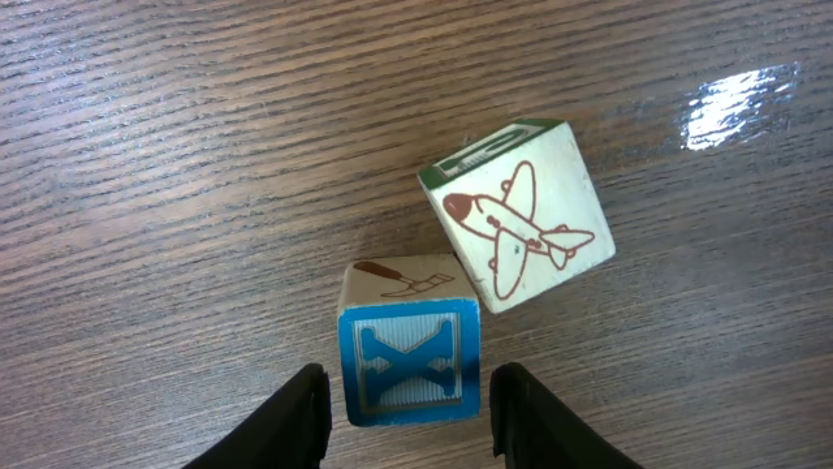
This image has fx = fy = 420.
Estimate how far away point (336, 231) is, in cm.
11.3
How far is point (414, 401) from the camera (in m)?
0.093
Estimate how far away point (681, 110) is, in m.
0.111
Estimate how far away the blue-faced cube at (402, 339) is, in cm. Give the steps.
Real size ≈ 2.9 cm
Opposite edges: (340, 344), (479, 335)
Size in the image = sqrt((479 - 340)^2 + (344 - 335)^2) = 139 px
Depth = focal length * real size / size in the image = 420 * 2.9 / 139 = 8.8 cm
